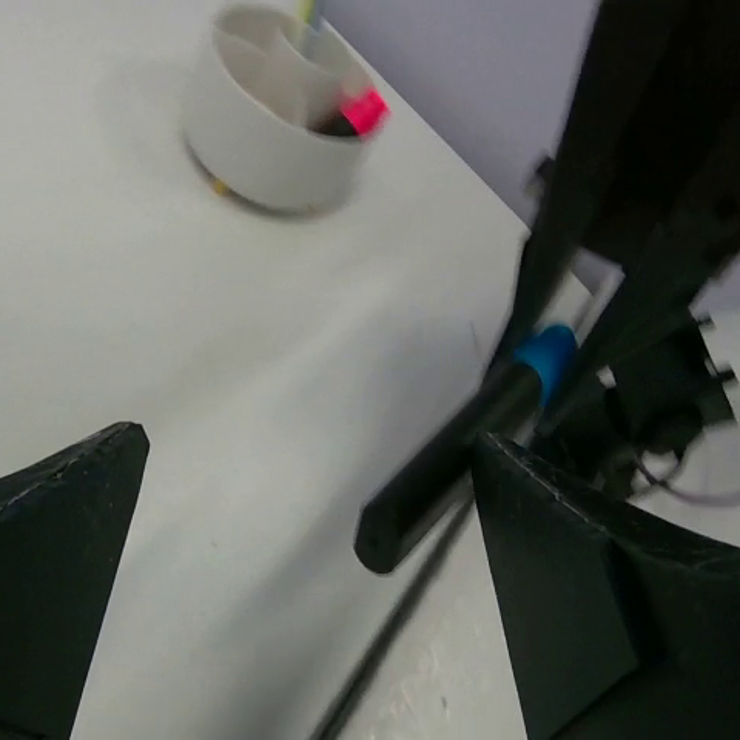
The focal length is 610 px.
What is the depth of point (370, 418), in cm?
44.9
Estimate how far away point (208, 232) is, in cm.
46.2
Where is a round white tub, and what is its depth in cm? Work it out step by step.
Position in the image: (275, 130)
Edges: (246, 198), (301, 53)
Size in pixels = √((301 - 246)² + (198 - 53)²) = 155 px
Actual size ≈ 11.2 cm
Depth = focal length · actual size / size in pixels = 610 · 11.2 / 155 = 44.1 cm
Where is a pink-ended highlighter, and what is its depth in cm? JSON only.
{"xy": [363, 113], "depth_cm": 47.0}
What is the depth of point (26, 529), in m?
0.10
